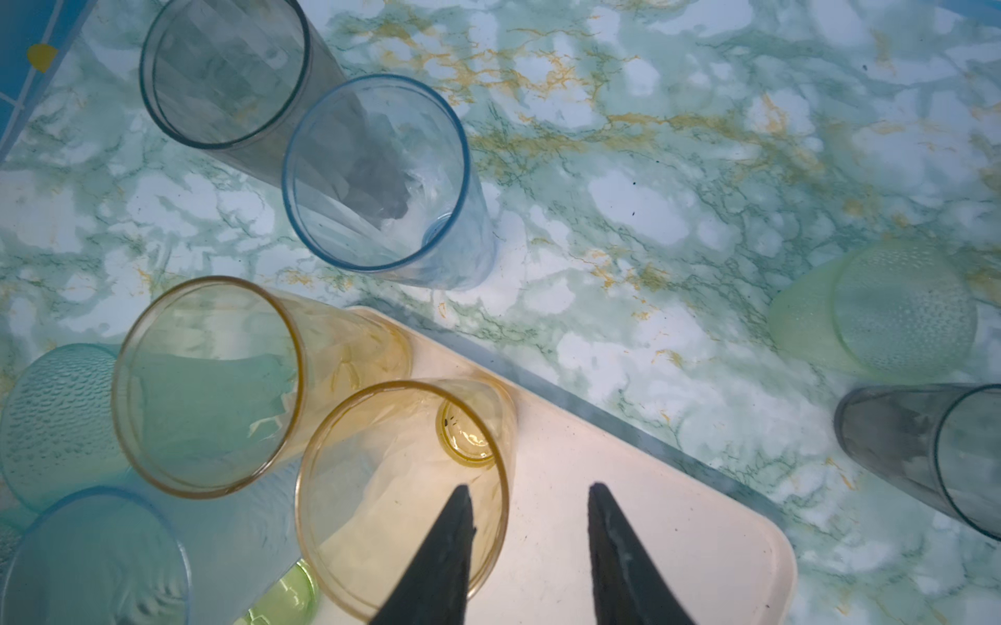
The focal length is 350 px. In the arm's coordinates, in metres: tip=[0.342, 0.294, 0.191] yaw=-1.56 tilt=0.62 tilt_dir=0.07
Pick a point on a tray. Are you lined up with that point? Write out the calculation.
Tray: at (626, 521)
Spot straight below the gripper: (530, 414)
Offset right in the picture ≈ 0.025 m
Offset up in the picture ≈ 0.002 m
Picture right, in the arm's axes = (cos(yaw), sin(yaw)) = (cos(-1.56), sin(-1.56)) = (0.011, -1.000)
Picture up, in the arm's axes = (-sin(yaw), cos(yaw)) = (1.000, 0.011)
Move = offset right * picture right + offset up * picture up = 0.025 * (0.011, -1.000) + 0.002 * (1.000, 0.011) = (0.002, -0.025) m
Target = tip + move = (0.342, 0.294) + (0.002, -0.025) = (0.344, 0.269) m
Length of the move = sqrt(0.002^2 + (-0.025)^2) = 0.025 m
Lined up (within 0.02 m)? 0.025 >= 0.02, so no
